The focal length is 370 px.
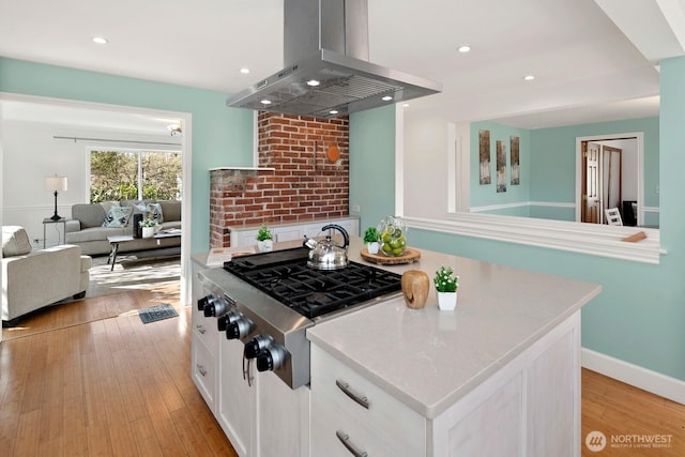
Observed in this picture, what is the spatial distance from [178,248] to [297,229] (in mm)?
3322

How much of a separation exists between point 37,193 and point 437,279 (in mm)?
8036

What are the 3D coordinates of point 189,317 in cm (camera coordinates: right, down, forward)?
(-150, 88, 364)

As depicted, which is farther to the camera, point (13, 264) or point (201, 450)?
point (13, 264)

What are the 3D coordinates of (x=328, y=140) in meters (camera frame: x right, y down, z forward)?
(-0.18, -1.07, 4.48)

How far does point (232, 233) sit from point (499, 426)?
3.24 metres

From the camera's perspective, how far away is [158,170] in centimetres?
799

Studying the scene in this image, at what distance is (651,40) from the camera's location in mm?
1952

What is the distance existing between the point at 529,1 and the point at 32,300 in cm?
462

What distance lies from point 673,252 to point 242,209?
11.7ft

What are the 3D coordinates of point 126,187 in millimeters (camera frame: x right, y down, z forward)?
(-4470, -843, 7645)

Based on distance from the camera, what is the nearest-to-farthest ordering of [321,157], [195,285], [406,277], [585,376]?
1. [406,277]
2. [195,285]
3. [585,376]
4. [321,157]

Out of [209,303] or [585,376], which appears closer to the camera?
[209,303]

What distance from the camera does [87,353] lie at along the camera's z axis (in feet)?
9.34

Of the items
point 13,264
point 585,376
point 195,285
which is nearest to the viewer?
point 195,285

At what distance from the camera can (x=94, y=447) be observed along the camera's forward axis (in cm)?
184

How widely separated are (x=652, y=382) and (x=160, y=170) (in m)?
8.50

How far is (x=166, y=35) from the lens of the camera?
2582 millimetres

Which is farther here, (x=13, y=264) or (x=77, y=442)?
(x=13, y=264)

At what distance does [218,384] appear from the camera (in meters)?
1.82

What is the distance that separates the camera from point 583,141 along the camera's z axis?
6.61 m

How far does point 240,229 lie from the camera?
3746 mm

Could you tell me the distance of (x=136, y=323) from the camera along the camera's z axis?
3.45 metres
